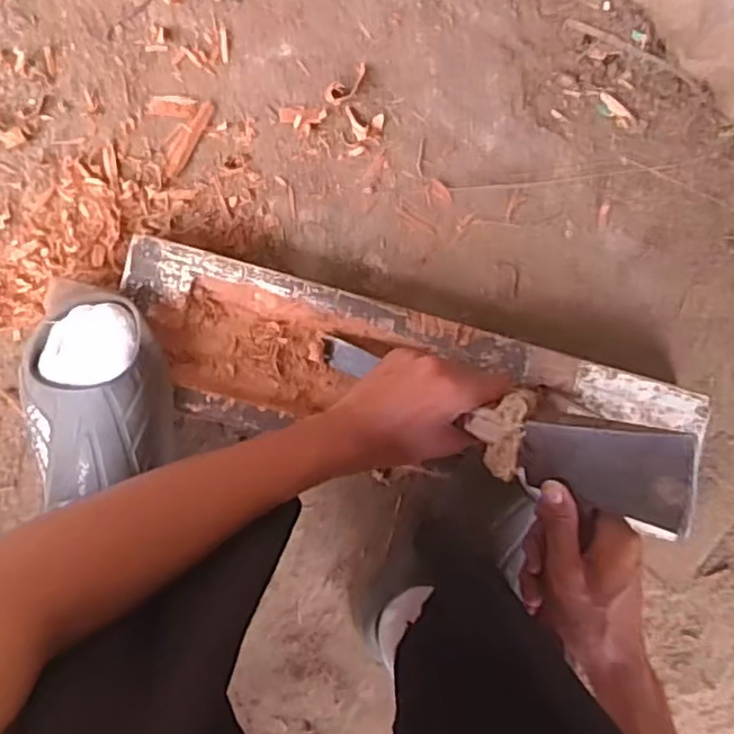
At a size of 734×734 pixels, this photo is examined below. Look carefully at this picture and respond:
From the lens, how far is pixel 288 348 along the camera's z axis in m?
0.601

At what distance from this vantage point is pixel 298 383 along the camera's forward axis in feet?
1.987

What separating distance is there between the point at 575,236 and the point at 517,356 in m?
0.145

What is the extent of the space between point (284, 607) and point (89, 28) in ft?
1.826

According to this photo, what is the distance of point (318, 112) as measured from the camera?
2.007 ft

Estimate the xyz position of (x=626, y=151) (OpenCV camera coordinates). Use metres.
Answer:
(0.254, -0.214, 0.682)

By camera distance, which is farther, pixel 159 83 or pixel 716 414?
pixel 716 414

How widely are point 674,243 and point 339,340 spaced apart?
35.3 cm

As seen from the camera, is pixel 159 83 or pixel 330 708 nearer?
pixel 159 83

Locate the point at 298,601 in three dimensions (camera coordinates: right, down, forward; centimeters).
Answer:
(-6.6, 22.1, 66.7)

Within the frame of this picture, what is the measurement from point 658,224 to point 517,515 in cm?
33.3

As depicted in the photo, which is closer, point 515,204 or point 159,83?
point 159,83

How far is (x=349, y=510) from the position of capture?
2.184ft

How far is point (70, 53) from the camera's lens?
573mm

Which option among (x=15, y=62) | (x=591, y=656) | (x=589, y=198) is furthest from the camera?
(x=589, y=198)

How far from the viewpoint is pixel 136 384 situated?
52.1 centimetres

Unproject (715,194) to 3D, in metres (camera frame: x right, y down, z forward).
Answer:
(0.345, -0.174, 0.699)

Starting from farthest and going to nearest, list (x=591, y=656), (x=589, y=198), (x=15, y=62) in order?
(x=589, y=198) > (x=15, y=62) > (x=591, y=656)

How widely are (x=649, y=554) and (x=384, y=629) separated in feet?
0.912

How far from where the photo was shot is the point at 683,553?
70.4 cm

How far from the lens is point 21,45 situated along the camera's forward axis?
0.564 meters

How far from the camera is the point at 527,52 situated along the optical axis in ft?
2.153

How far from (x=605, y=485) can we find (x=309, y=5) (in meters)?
0.477
